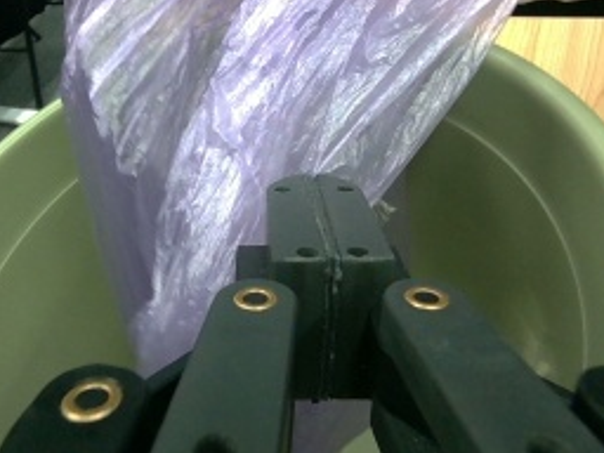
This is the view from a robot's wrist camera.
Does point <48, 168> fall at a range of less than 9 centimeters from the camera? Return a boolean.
false
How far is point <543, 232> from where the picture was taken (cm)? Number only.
15.7
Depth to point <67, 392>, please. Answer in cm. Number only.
5.9
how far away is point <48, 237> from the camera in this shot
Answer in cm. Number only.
20.6
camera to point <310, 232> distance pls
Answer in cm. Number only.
9.3
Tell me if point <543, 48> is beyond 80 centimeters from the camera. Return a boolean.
false
